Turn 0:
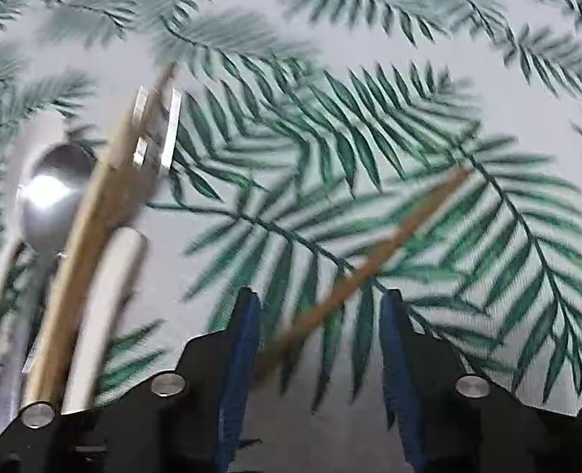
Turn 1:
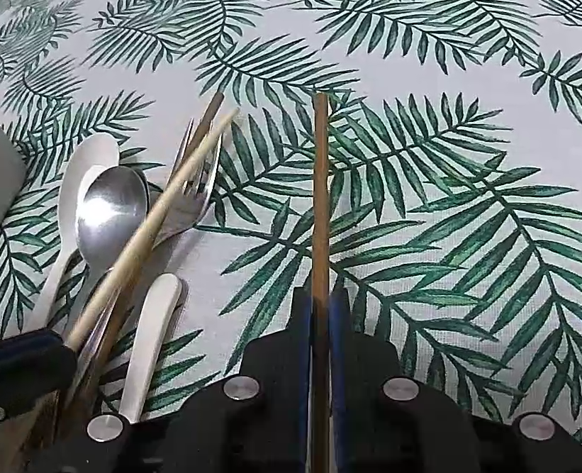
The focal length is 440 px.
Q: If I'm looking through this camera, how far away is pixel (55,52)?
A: 34.9cm, roughly.
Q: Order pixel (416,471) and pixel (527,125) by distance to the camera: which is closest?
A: Pixel (416,471) is in front.
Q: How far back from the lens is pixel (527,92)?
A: It's 21.5cm away.
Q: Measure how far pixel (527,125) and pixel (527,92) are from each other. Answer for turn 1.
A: I get 3.0cm.
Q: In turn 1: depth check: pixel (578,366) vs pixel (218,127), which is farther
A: The farther one is pixel (218,127).
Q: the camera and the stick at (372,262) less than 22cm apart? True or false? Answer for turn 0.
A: True
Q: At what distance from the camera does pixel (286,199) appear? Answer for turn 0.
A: Maybe 17.2cm.
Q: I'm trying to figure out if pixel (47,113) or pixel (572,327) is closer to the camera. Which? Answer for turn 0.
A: Pixel (572,327) is in front.
